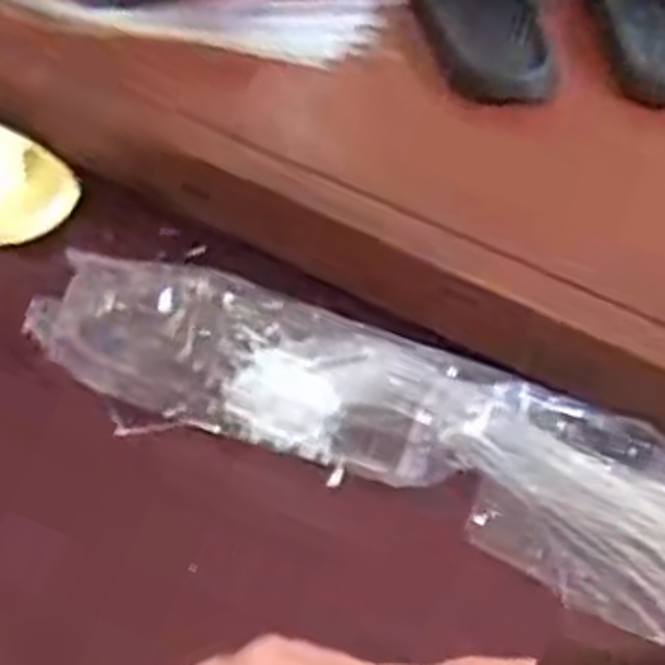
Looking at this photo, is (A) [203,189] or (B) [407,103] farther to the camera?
(B) [407,103]

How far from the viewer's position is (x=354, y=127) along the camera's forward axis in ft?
2.84

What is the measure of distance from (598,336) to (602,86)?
0.29 m

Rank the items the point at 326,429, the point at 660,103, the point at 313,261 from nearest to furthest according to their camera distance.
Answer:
the point at 326,429 < the point at 313,261 < the point at 660,103

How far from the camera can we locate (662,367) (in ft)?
2.22

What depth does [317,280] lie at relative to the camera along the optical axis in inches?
31.75

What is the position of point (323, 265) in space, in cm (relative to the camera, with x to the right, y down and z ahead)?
(-0.6, -4.7, 78.4)

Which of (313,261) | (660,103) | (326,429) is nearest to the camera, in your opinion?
(326,429)

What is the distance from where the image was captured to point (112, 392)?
728 mm

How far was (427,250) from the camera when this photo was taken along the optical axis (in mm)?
731

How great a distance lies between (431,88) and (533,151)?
0.10 m

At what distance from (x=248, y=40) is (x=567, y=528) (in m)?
0.45

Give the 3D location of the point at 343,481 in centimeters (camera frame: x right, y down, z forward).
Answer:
(0.8, 9.3, 70.3)

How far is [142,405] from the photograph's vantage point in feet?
2.37

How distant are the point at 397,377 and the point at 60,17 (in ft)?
1.36

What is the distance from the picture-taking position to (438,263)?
0.72m

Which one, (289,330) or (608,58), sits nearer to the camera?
(289,330)

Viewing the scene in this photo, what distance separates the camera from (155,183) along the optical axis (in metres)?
0.81

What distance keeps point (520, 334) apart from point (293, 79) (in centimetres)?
28.7

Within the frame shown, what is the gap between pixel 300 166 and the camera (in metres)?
0.80

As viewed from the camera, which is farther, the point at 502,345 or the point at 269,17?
the point at 269,17

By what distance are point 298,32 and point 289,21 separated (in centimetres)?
1.3

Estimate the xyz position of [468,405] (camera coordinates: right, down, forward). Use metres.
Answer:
(0.084, 0.045, 0.684)
